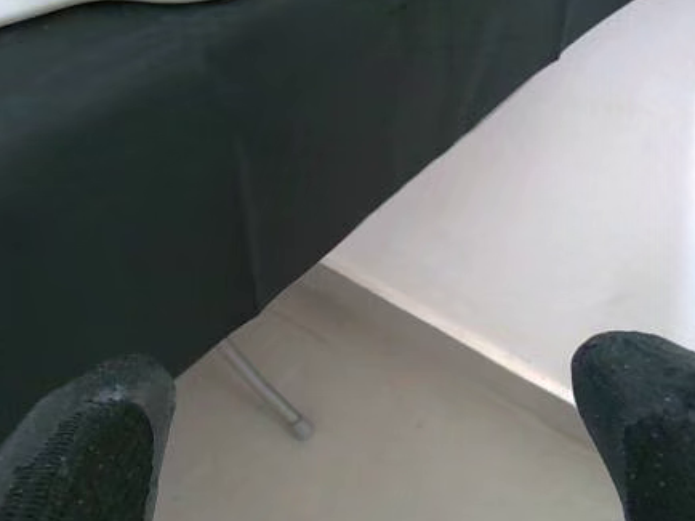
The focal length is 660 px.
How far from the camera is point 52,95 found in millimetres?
181

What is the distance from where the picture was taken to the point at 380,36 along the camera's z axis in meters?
0.25

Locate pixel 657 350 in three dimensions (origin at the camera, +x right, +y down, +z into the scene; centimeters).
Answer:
(4.1, 1.2, 8.6)

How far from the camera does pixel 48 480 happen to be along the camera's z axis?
6.5 centimetres

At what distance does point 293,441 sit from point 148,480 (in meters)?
0.92

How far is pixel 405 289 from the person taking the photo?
1.02 meters

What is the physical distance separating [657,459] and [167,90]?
164 mm

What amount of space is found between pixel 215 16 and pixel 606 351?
0.17 meters

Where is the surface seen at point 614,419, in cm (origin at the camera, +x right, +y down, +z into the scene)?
(3.4, 2.0, 8.3)

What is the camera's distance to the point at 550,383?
0.94 meters

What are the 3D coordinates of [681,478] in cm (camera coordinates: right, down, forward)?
(3.7, 2.4, 7.1)

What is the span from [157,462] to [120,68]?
0.14m

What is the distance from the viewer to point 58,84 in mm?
184

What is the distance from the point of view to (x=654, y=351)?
0.282ft

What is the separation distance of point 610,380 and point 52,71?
171 mm

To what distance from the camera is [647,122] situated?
64.4 cm

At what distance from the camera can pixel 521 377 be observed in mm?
992
